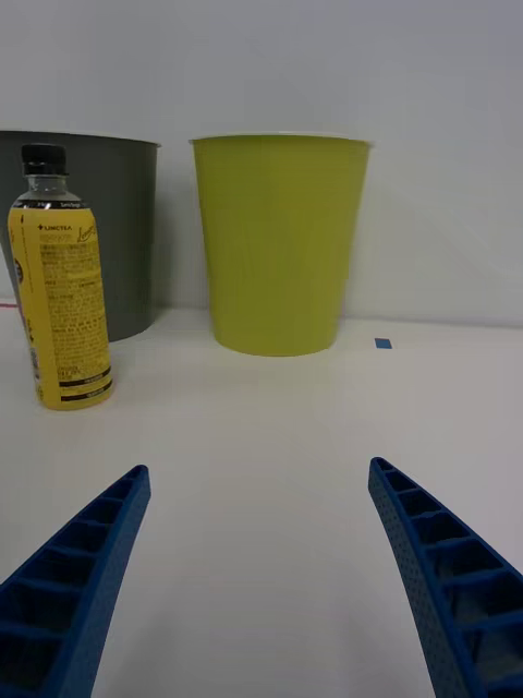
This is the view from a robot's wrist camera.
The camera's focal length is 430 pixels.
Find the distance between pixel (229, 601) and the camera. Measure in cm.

Around 20.2 cm.

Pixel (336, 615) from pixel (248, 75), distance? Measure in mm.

Around 588 mm.

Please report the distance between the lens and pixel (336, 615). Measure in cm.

Around 19.7 cm.

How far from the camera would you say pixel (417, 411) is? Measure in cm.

Around 38.0 cm.

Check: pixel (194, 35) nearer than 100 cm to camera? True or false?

True.

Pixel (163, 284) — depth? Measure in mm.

Around 667 mm.

